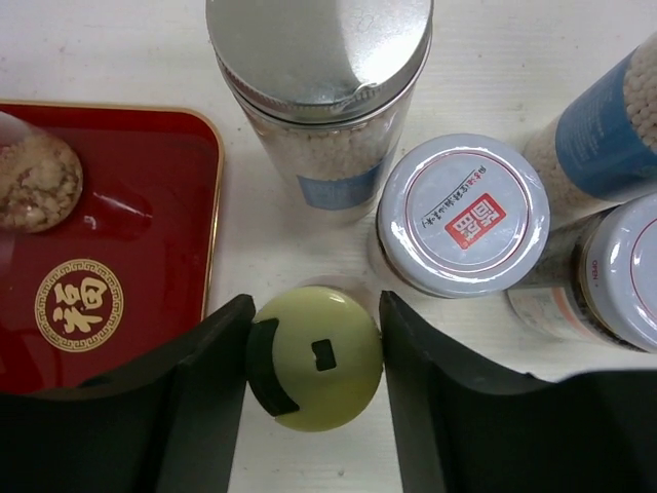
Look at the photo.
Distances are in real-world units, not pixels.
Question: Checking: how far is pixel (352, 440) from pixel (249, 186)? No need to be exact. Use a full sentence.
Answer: In the real scene, pixel (352, 440) and pixel (249, 186) are separated by 6 inches, point to point.

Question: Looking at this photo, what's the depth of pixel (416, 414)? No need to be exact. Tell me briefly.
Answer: Pixel (416, 414) appears at a camera distance of 3 inches.

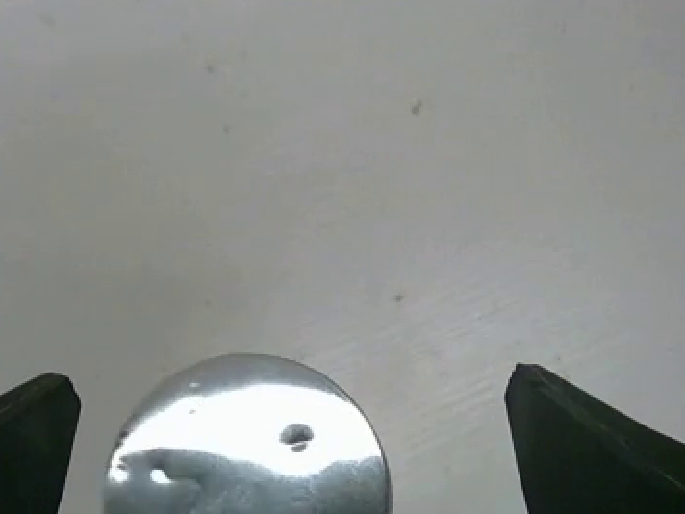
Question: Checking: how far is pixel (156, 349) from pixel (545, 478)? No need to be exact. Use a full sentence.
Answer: In the real scene, pixel (156, 349) and pixel (545, 478) are separated by 8 inches, point to point.

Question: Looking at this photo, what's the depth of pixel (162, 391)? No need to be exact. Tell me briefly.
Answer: Pixel (162, 391) appears at a camera distance of 6 inches.

